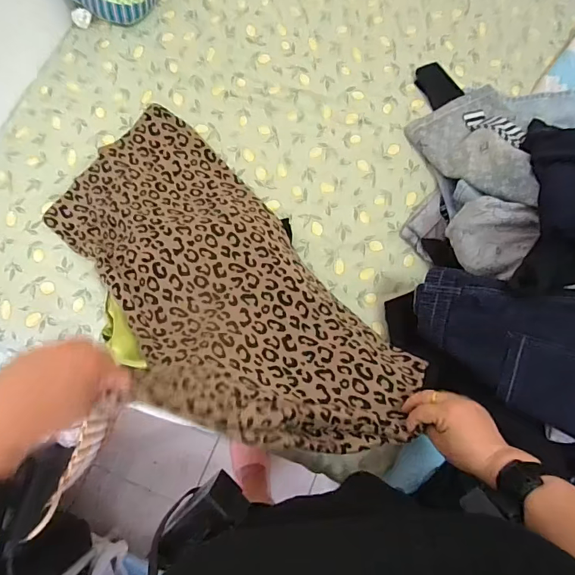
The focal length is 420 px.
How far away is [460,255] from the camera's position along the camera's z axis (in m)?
0.670

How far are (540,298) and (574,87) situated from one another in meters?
0.533

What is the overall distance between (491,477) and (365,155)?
603 millimetres

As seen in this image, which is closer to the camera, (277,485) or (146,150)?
(146,150)

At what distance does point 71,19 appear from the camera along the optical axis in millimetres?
872

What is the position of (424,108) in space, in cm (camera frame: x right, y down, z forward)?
(27.5, -36.1, 84.1)

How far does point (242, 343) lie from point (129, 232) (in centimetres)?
27.8

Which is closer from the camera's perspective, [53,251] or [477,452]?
[477,452]

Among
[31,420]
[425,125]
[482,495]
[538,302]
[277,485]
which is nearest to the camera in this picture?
[31,420]

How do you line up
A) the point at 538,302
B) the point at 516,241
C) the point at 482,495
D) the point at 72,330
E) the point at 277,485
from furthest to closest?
the point at 277,485 > the point at 72,330 > the point at 516,241 > the point at 538,302 > the point at 482,495

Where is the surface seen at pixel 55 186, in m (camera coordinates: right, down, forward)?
(-0.433, -0.189, 0.778)

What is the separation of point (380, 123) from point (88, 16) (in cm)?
63.2

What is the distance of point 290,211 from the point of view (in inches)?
31.25

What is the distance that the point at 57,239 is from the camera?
29.74 inches

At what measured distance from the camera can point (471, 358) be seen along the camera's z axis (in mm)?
572

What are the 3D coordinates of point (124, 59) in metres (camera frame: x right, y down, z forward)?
(-0.336, -0.469, 0.857)

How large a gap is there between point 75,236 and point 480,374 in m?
0.707

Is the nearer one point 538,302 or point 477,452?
point 477,452

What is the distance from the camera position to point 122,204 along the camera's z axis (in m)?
0.733

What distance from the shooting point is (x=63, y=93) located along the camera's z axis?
83.1 cm

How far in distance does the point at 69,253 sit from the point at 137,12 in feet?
1.691

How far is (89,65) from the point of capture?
85.8 centimetres

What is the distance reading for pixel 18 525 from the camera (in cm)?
32.5
